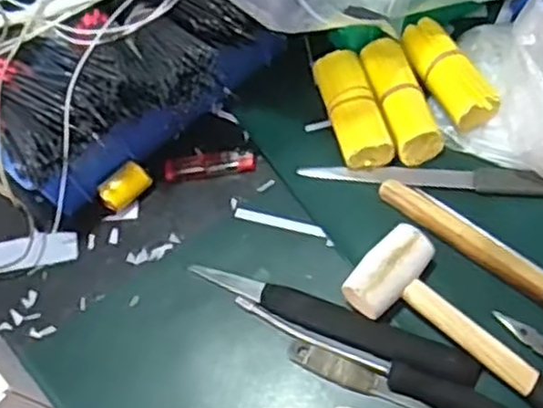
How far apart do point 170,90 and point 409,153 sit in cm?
22.3

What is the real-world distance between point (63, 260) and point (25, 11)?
219mm

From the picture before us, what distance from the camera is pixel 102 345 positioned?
62.5 cm

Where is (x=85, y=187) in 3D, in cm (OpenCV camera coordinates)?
(-17.1, -1.4, 66.9)

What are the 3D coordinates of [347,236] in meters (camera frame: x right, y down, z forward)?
(0.070, 0.030, 0.634)

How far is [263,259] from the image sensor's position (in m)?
0.645

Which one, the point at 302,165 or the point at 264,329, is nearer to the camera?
the point at 264,329

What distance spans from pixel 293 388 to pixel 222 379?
0.061m

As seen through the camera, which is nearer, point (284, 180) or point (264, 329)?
point (264, 329)

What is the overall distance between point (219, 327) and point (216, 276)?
2.06 inches

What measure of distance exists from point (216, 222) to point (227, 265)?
4.6cm

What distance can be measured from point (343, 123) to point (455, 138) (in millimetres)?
113

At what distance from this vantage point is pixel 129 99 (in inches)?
23.63

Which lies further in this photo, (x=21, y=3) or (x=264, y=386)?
(x=21, y=3)

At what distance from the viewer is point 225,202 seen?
675mm

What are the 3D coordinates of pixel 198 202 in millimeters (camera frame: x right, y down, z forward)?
(-69, -1, 680)

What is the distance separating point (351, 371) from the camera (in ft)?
1.885

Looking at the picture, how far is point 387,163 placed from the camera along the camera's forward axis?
65.7cm

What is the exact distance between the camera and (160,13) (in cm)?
62.7

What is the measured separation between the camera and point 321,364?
1.916 ft

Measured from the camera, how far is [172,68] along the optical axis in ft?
1.927
